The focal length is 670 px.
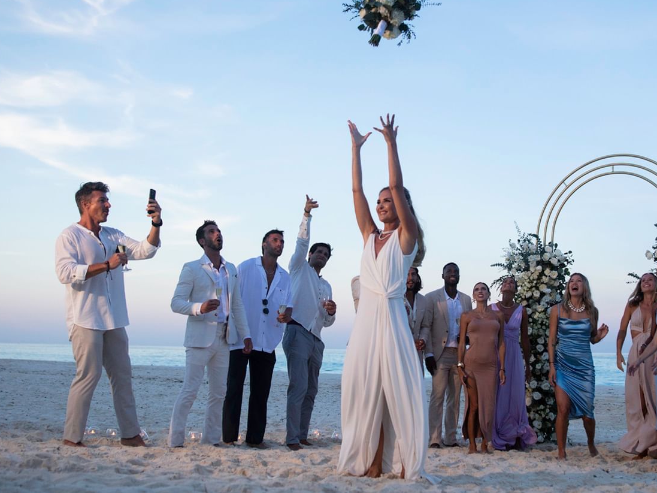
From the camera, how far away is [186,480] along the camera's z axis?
482 centimetres

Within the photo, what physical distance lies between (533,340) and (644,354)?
214cm

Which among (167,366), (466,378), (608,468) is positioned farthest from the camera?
(167,366)

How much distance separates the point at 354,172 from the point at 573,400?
14.6ft

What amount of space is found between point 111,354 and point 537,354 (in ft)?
19.1

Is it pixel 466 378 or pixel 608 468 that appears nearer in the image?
pixel 608 468

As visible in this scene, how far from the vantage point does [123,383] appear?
679cm

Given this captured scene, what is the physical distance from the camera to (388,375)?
515 centimetres

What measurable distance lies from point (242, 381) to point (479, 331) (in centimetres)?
299

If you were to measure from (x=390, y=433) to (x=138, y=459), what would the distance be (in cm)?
219

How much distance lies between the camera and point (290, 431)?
24.9 feet

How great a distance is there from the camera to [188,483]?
4.70m

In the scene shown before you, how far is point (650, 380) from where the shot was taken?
7.87m

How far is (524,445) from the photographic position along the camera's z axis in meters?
8.74

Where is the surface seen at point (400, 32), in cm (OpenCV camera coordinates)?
(72, -211, 655)

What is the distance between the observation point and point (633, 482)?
5877 millimetres

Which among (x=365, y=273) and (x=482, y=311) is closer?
(x=365, y=273)

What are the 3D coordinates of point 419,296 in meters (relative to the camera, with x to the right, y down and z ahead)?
(1.25, 0.69, 8.99)

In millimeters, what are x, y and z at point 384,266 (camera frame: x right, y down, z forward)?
(451, 163, 5246)

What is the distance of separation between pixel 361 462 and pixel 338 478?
24 centimetres

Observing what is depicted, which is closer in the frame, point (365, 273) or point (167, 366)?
point (365, 273)

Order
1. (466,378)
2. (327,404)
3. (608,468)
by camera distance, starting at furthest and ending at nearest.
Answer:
(327,404), (466,378), (608,468)

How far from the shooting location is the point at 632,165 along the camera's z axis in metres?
9.47
